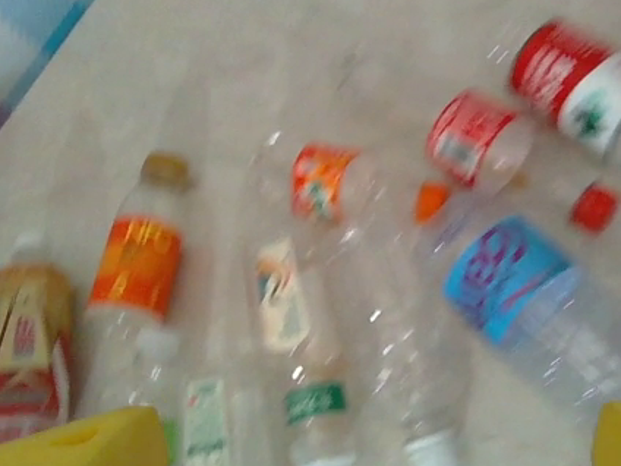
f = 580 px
Prompt: Relative to the hand, does the orange-label bottle @ (138,267) fall on the left or right?
Response: left

Prompt: gripper pushed 14 centimeters where it points... still short of the orange-label bottle @ (138,267)? Yes or no?
Response: yes

